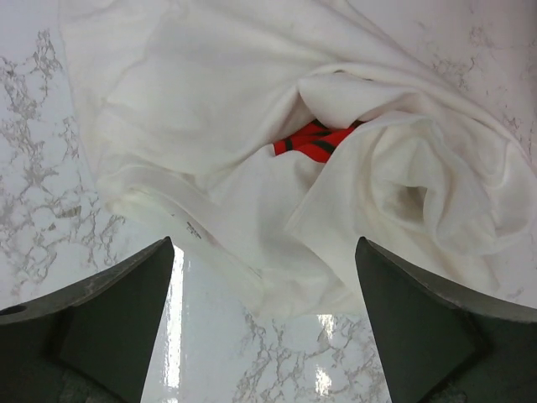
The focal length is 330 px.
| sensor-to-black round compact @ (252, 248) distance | not visible |
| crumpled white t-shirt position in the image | (210, 109) |
